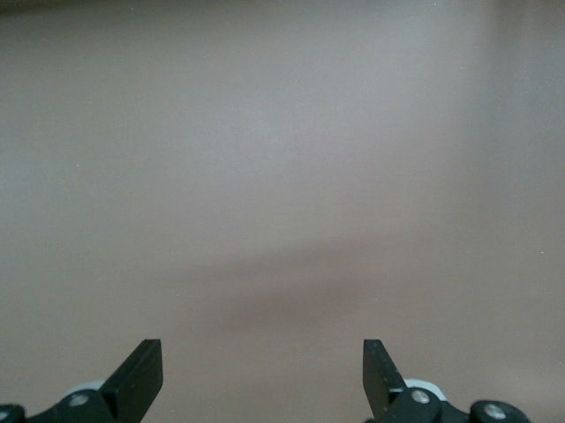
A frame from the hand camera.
The surface at [17, 90] closer than the surface at [146, 374]? (yes/no)
no
How far is the surface at [353, 135] from me, looking through this camera? Reply in plain English.
Somewhere near 23.5 in.
How far is the surface at [541, 205] from where the picture was taken? Reply in plain English.
The depth is 24.2 in.
Depth of the surface at [513, 204] from the viewer? Reply in plain English.
About 24.2 in.
Distance of the surface at [161, 338] from the lens? Reply in plain English.
Roughly 24.8 in from the viewpoint.
Need depth of the surface at [537, 395] from the camera. Reply in plain English.
The depth is 25.7 in.
